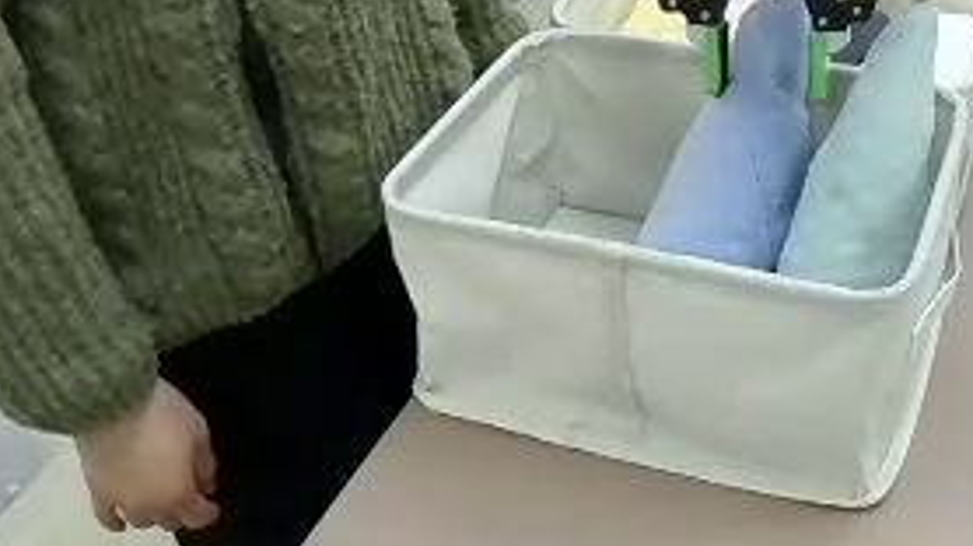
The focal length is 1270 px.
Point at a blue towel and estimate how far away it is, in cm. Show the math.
Position in the image: (726, 197)
Edges: (696, 112), (811, 153)
Apparent size = sqrt((811 - 696)^2 + (153 - 112)^2) = 122 px
Real size: about 6.8 cm
Depth = focal length * real size / apparent size = 1270 * 6.8 / 122 = 70.8 cm
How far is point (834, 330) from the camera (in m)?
0.584
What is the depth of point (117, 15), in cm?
60.8
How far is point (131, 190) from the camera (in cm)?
65.5
